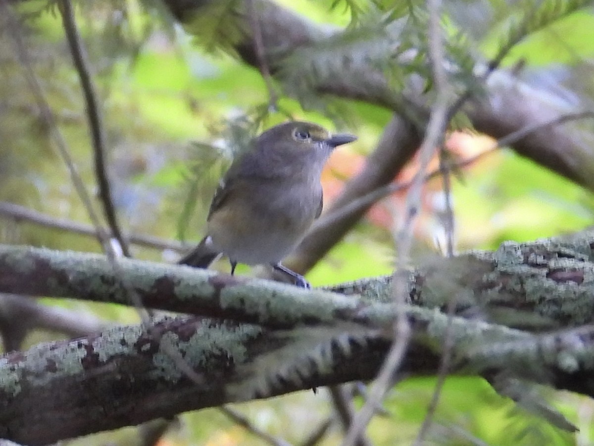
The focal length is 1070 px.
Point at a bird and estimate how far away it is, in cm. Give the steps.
Position in the image: (267, 198)
Edge pixels: (205, 267), (321, 127)
Size in the image = sqrt((321 - 205)**2 + (267 - 127)**2) = 182 px
True size ~ 8.4 cm
Distance = focal length * true size / size in the image = 1070 * 8.4 / 182 = 49.4 cm
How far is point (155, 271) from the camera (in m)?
0.316
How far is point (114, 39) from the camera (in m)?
0.393
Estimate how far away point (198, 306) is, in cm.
31.5
